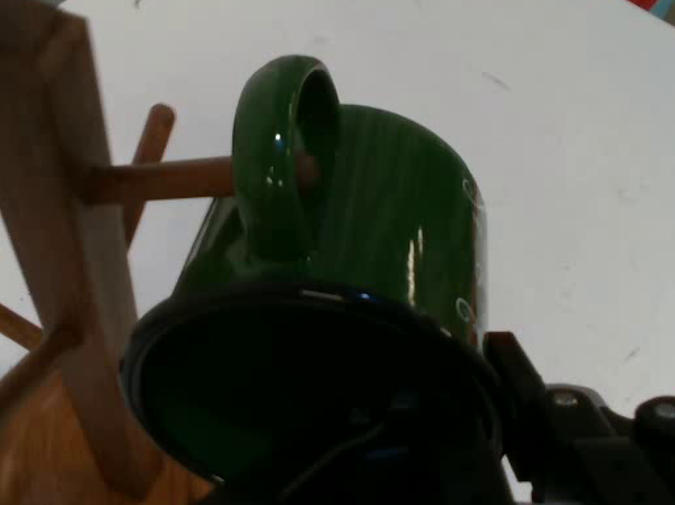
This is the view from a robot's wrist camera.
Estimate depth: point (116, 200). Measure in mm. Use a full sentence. The estimated depth of point (116, 200) from the camera is 182 millimetres.
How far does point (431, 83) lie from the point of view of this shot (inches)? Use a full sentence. The camera is separated from point (431, 83) by 24.9 inches.
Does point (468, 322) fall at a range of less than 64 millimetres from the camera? No.
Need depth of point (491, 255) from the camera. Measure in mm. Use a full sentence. The camera is separated from point (491, 255) by 551 millimetres.
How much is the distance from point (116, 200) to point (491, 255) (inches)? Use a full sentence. In the real scene, point (116, 200) and point (491, 255) are separated by 15.8 inches, point to point.
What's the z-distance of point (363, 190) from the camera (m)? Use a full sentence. The z-distance from the camera to point (363, 190) is 0.161 metres.
